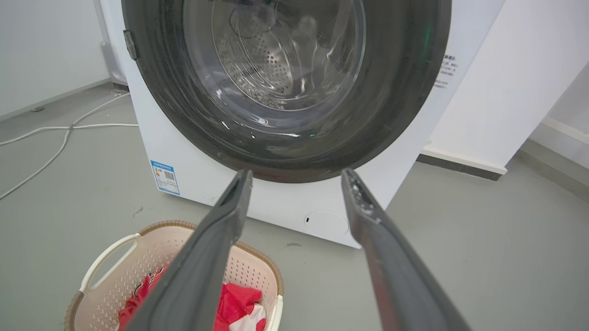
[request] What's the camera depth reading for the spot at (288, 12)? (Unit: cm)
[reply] 35.6
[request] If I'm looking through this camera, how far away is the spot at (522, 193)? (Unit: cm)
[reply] 97.6
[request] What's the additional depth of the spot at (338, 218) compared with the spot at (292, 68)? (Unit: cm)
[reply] 15.3
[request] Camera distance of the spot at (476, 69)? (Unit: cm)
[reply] 78.2
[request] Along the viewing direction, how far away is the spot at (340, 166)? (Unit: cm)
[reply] 40.3
